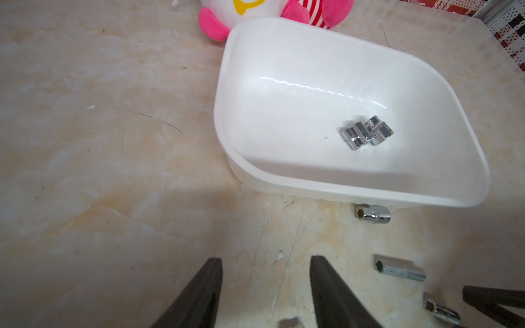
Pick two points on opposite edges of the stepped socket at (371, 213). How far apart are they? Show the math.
Actual span ≈ 3.5 cm
Edges: (354, 212), (390, 215)
Span in the image = √((390 - 354)² + (215 - 212)²) = 36 px
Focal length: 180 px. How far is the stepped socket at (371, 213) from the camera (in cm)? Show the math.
Distance = focal length × actual span / span in the image = 180 × 3.5 / 36 = 17.5 cm
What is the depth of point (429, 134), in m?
0.217
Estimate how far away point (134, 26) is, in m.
0.230
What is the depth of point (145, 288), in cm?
13.6
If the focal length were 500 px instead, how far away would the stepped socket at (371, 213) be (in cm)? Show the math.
Distance = focal length × actual span / span in the image = 500 × 3.5 / 36 = 48.6 cm
